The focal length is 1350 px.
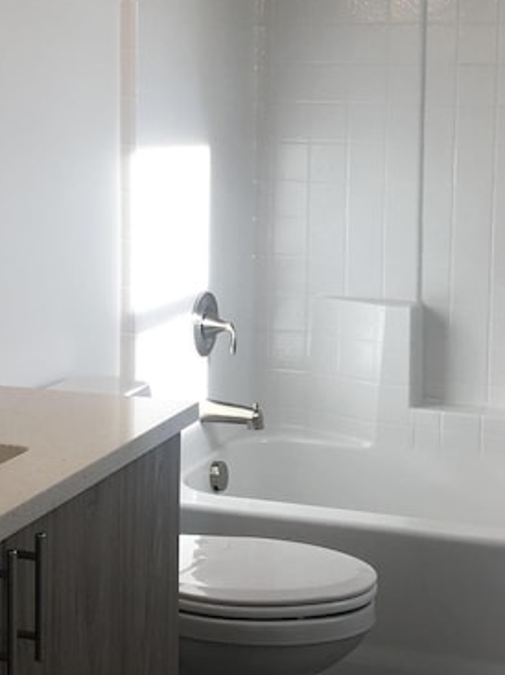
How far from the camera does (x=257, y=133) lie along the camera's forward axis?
13.3ft

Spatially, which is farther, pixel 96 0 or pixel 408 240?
pixel 408 240

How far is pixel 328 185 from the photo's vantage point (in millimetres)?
4004

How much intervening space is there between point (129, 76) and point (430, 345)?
1.28 meters

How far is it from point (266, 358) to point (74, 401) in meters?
2.05

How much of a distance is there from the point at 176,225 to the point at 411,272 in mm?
780

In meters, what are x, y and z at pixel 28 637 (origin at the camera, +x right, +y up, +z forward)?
(-0.27, -0.36, 1.65)

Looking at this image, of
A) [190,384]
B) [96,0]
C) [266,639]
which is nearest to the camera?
[266,639]

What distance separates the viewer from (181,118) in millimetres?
3541

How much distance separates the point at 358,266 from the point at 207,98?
696 mm

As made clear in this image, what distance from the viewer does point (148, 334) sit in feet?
11.2

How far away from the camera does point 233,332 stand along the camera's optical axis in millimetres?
3633

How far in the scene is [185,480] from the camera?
3501 mm

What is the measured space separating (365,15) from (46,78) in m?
1.33

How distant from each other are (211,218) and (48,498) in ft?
7.16

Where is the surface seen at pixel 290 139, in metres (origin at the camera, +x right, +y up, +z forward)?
(0.11, 0.60, 4.03)

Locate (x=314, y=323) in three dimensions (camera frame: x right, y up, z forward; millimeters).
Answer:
(186, 43, 4066)

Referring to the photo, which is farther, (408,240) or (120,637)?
(408,240)

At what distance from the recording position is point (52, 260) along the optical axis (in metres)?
2.96

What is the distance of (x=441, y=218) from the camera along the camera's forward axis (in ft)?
12.8

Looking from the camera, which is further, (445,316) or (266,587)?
(445,316)

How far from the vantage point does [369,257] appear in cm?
398

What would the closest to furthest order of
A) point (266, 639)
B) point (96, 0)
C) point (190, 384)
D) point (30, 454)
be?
point (30, 454) < point (266, 639) < point (96, 0) < point (190, 384)
